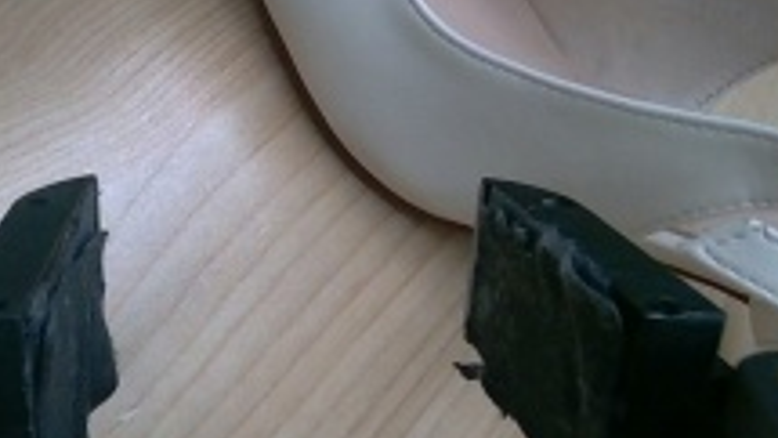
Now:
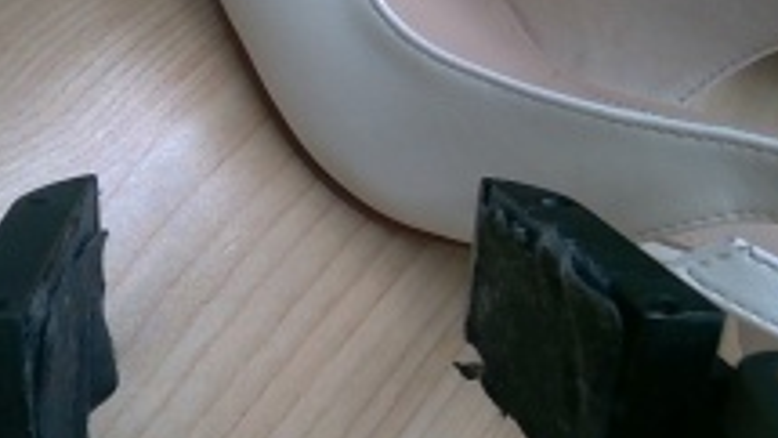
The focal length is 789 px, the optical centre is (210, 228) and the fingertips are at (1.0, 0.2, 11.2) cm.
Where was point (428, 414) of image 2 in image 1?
[448, 397]
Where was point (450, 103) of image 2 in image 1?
[481, 95]
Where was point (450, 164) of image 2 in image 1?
[478, 155]
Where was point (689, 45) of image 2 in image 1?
[707, 51]
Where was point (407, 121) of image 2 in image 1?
[438, 112]
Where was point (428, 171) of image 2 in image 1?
[456, 162]
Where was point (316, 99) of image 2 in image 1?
[352, 90]
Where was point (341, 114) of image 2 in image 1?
[376, 104]
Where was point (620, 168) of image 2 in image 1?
[642, 159]
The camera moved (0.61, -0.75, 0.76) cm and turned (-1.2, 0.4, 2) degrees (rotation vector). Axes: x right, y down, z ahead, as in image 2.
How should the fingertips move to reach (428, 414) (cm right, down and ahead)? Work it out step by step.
Match in image 1: (448, 397)
Lens distortion: small
With the camera's turn undone = (448, 397) rotated by (1.2, -0.4, -2) degrees = (446, 371)
Parallax in y = 371 - 414 = -43 px
Pixels from centre = 371 - 228 = 143 px
Depth = (focal length * move down - pixels from centre * move ahead) / parallax = (789 * (-0.75) - 143 * 0.76) / (-43) = (-591.75 - 108.68) / (-43) = -700.43 / (-43) = 16.3 cm
Right of the camera = (x - centre x) * depth / focal length = (428 - 210) * 16.3 / 789 = 4.5 cm
Down from the camera = (y - centre y) * depth / focal length = (414 - 228) * 16.3 / 789 = 3.8 cm
Offset = (right, down, depth) - fingertips = (4.5, 3.8, 16.3) - (1.0, 0.2, 11.2) = (3.5, 3.6, 5.1) cm
Between the fingers? no
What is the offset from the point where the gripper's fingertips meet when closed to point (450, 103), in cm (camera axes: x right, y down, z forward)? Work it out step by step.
Match in image 1: (481, 95)
Lens distortion: small
With the camera's turn undone = (481, 95) rotated by (1.2, -0.4, -2) degrees = (471, 69)
Parallax in y = 69 - 103 = -34 px
Pixels from centre = 69 - 228 = -159 px
Depth = (focal length * move down - pixels from centre * move ahead) / parallax = (789 * (-0.75) - (-159) * 0.76) / (-34) = (-591.75 - (-120.84)) / (-34) = -470.91 / (-34) = 13.9 cm
Right of the camera = (x - centre x) * depth / focal length = (450 - 210) * 13.9 / 789 = 4.2 cm
Down from the camera = (y - centre y) * depth / focal length = (103 - 228) * 13.9 / 789 = -2.2 cm
Offset = (right, down, depth) - fingertips = (4.2, -2.2, 13.9) - (1.0, 0.2, 11.2) = (3.2, -2.4, 2.7) cm
Between the fingers? no
